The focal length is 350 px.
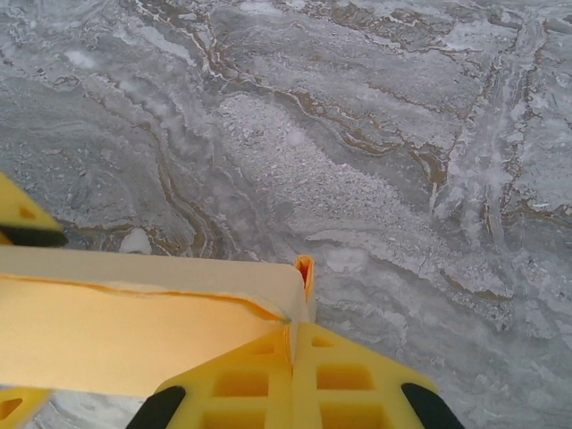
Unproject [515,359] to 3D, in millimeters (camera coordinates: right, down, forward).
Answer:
(120, 77, 182)

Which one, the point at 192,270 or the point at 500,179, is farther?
the point at 500,179

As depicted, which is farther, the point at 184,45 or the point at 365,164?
the point at 184,45

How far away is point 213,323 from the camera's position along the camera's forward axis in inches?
3.73

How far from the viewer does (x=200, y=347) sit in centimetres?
9.7

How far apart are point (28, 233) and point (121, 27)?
24.1cm

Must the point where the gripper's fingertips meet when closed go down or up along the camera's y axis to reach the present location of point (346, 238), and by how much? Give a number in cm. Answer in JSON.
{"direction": "up", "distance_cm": 2.1}

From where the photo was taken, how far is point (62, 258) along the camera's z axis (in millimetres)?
109

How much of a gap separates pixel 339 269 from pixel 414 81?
152 mm

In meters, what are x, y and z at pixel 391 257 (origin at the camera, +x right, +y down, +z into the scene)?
(0.062, 0.026, 0.208)

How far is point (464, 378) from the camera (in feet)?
0.594

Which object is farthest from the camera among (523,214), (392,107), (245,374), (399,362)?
(392,107)

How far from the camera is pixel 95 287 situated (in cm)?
9.9

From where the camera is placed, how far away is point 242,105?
0.850ft

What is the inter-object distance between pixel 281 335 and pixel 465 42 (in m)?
0.279

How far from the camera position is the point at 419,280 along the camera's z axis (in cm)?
20.2

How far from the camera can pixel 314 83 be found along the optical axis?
10.30 inches

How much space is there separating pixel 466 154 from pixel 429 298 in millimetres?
101

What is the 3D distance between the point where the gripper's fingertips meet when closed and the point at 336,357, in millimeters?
22

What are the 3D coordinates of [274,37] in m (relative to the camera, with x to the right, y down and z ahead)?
(-0.010, -0.145, 0.283)

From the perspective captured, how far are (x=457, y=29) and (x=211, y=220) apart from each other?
24.0cm

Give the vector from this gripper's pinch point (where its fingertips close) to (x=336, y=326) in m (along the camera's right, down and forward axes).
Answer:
(0.027, 0.027, 0.102)

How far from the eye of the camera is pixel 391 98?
9.88 inches

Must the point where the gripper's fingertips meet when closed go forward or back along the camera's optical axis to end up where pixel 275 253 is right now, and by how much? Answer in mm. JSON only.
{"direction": "forward", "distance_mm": 121}

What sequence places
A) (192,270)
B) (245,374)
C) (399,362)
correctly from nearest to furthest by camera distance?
1. (245,374)
2. (192,270)
3. (399,362)

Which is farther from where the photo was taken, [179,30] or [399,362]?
[179,30]

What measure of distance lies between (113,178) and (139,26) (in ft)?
0.488
